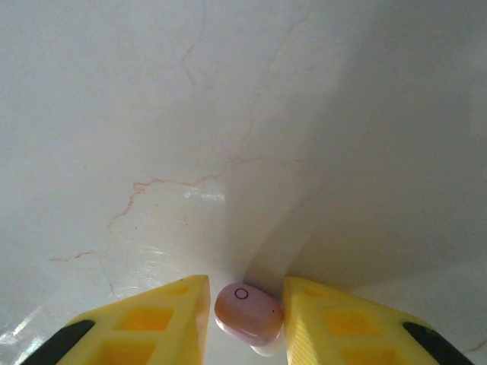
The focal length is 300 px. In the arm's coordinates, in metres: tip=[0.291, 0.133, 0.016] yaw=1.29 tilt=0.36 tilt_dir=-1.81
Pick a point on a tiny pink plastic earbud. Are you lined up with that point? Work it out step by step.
Tiny pink plastic earbud: at (249, 315)
Going straight down, the gripper lands at: (246, 289)
Offset right in the picture ~ 0.004 m
Offset up in the picture ~ -0.002 m
Picture right, in the arm's axes = (cos(yaw), sin(yaw)) = (cos(1.29), sin(1.29)) = (0.277, 0.961)
Picture up, in the arm's axes = (-sin(yaw), cos(yaw)) = (-0.961, 0.277)
Move = offset right * picture right + offset up * picture up = 0.004 * (0.277, 0.961) + (-0.002) * (-0.961, 0.277) = (0.003, 0.003) m
Goal = tip + move = (0.291, 0.133) + (0.003, 0.003) = (0.294, 0.136) m
Distance to move = sqrt(0.003**2 + 0.003**2) = 0.004 m
Lined up (within 0.02 m)? 0.004 < 0.02, so yes
